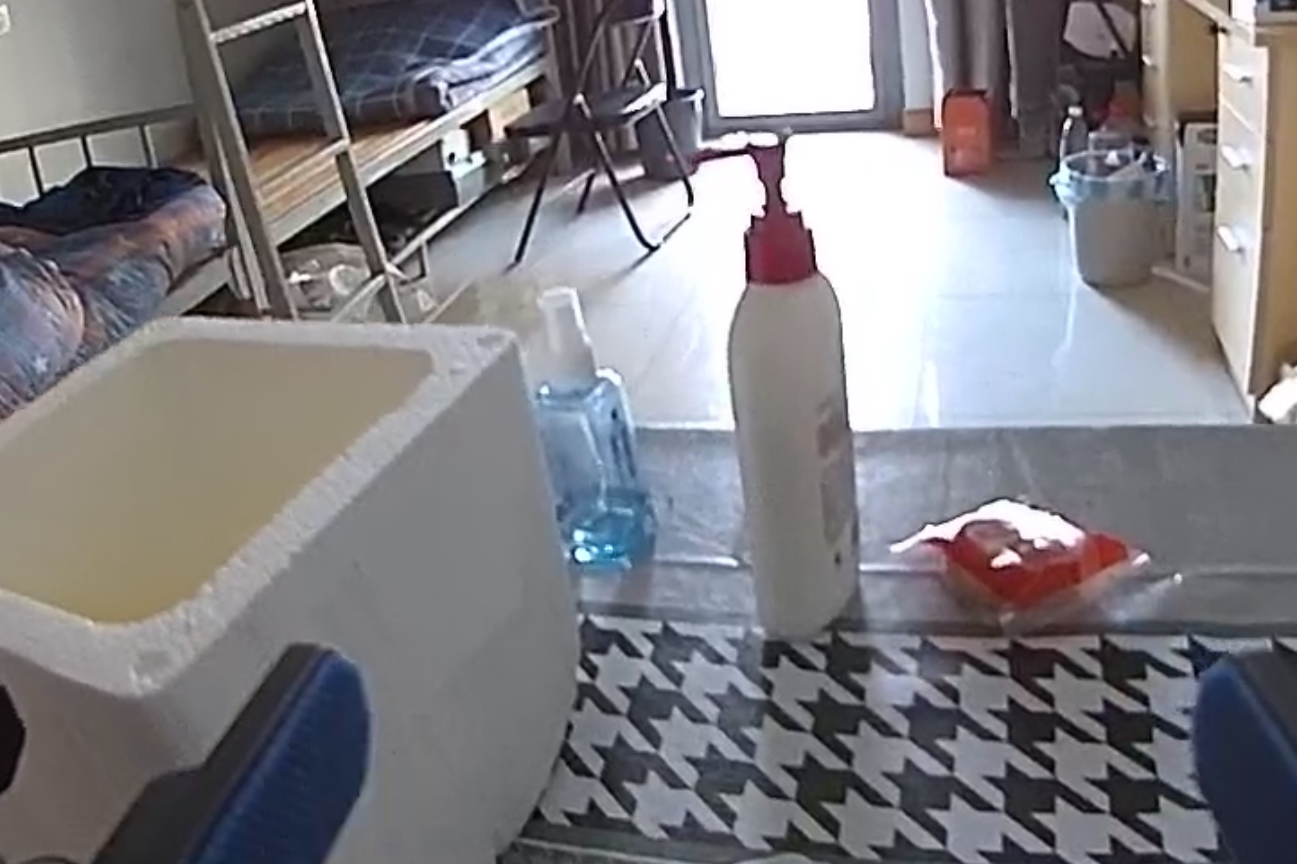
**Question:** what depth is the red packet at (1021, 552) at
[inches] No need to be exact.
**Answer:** 17

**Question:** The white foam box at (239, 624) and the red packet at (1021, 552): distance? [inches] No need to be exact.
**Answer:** 12

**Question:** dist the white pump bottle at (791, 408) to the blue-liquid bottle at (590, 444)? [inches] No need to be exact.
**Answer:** 5

